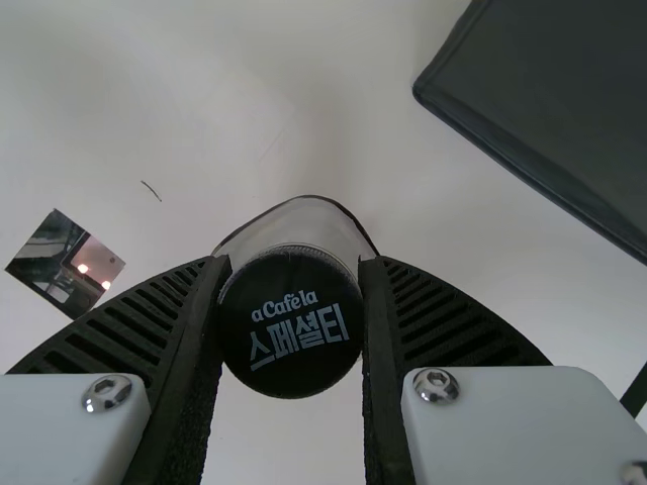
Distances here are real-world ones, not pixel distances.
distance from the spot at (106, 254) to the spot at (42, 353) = 10.1in
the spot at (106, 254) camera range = 12.0in
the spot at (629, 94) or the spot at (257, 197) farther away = the spot at (257, 197)
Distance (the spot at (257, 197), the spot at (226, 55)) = 4.5in
